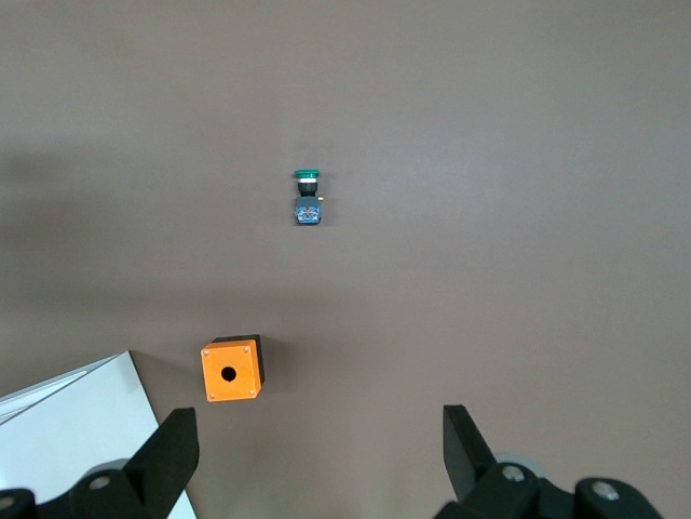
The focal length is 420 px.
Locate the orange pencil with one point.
Not in frame.
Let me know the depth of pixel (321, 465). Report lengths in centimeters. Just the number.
67
